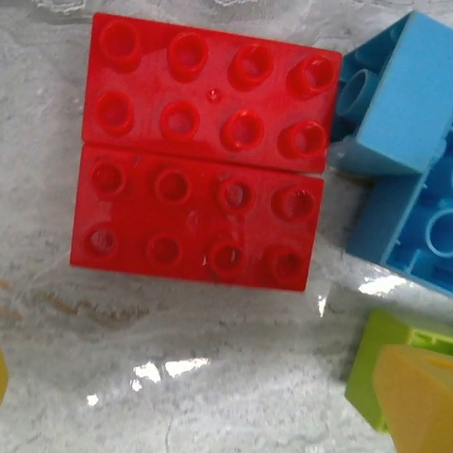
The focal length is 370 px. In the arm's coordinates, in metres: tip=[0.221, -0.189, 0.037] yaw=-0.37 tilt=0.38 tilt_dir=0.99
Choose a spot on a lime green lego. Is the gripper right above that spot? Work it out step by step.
Lime green lego: pixel (385, 329)
Where the gripper would land: (182, 329)
Error right in the image ≈ 0.060 m
Error up in the image ≈ 0.002 m
Image right, in the arm's axes = (cos(yaw), sin(yaw)) = (cos(-0.37), sin(-0.37)) = (0.932, -0.362)
Image up, in the arm's axes = (-sin(yaw), cos(yaw)) = (0.362, 0.932)
Move = error right · image right + error up · image up = 0.060 · (0.932, -0.362) + 0.002 · (0.362, 0.932) = (0.057, -0.020) m
Target = tip + move = (0.221, -0.189) + (0.057, -0.020) = (0.278, -0.209) m
Length of the move = √(0.057² + (-0.020)²) = 0.060 m
Lined up (within 0.02 m)? 0.060 ≥ 0.02, so no
